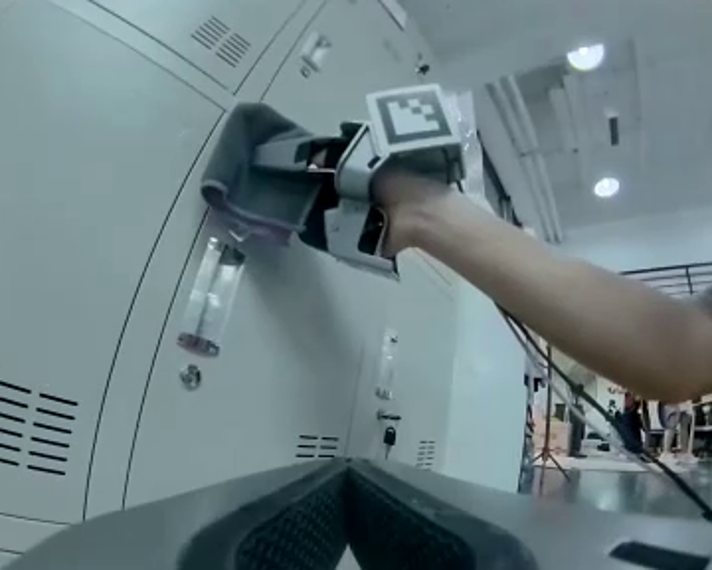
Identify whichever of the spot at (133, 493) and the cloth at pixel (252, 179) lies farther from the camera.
cloth at pixel (252, 179)
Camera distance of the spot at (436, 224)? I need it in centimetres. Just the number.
24.2
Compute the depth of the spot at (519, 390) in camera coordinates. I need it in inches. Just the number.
36.1
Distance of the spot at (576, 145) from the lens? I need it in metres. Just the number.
4.247
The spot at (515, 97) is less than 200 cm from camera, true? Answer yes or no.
no
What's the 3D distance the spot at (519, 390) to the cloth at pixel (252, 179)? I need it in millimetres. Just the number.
1029
